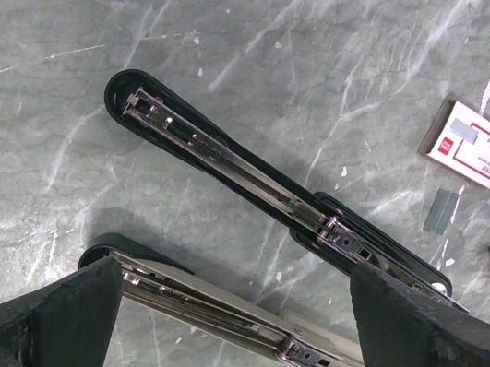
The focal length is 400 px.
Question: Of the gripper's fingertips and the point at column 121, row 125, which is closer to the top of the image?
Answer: the point at column 121, row 125

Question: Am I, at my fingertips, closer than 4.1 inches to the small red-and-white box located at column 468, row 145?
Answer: no

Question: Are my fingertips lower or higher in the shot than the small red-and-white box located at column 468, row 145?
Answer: lower

